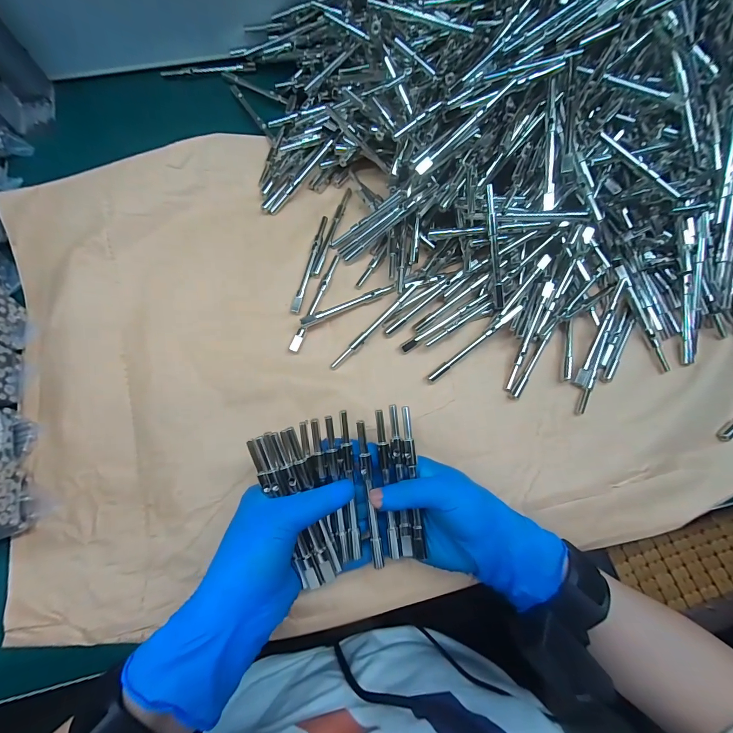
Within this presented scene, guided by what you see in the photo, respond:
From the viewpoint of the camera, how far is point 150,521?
28.5 cm

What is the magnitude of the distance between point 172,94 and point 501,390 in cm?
52.1

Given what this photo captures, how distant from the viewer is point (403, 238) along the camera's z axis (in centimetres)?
35.1

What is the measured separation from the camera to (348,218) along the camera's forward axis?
378 mm

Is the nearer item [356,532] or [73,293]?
[356,532]

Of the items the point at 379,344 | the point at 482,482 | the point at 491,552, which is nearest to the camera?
the point at 491,552

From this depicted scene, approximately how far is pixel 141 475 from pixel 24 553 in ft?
0.33

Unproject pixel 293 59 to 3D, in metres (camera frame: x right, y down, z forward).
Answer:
(-0.089, -0.371, 0.417)

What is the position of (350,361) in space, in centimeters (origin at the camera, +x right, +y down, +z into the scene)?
(-1.6, -0.4, 32.9)

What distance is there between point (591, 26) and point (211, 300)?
443 mm

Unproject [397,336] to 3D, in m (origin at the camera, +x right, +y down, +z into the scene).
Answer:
(0.030, -0.030, 0.341)

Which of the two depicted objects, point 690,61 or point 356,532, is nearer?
point 356,532

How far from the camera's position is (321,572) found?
0.24m

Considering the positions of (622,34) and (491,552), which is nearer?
(491,552)

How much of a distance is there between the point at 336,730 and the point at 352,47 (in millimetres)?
586

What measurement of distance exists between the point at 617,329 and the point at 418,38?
345mm

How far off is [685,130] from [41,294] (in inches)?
25.57

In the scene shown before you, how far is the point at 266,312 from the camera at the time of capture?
1.122ft

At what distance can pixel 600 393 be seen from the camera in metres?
0.33

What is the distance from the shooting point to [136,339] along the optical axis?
322mm

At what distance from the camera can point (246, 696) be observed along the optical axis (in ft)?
1.04

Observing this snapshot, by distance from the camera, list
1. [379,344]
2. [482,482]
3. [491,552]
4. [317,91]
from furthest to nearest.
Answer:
1. [317,91]
2. [379,344]
3. [482,482]
4. [491,552]

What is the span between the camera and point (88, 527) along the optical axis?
0.930 ft
